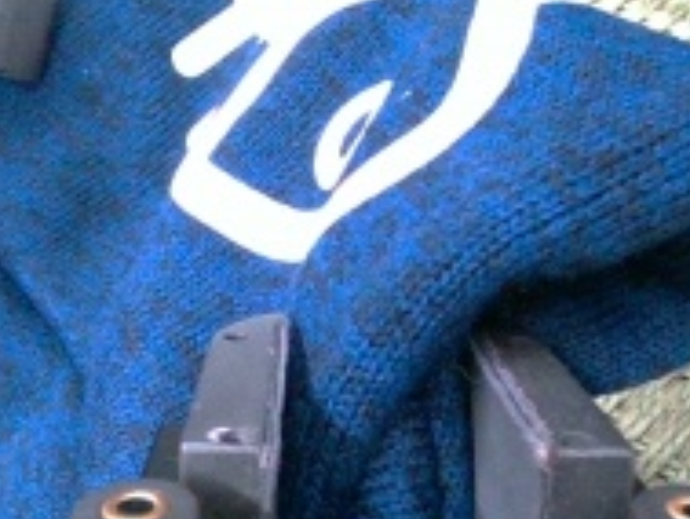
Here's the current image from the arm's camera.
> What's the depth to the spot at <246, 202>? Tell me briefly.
That's 12.8 cm.
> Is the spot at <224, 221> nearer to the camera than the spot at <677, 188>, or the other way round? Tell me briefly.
The spot at <677, 188> is in front.
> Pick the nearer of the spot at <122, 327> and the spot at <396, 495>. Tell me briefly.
The spot at <396, 495>, I think.
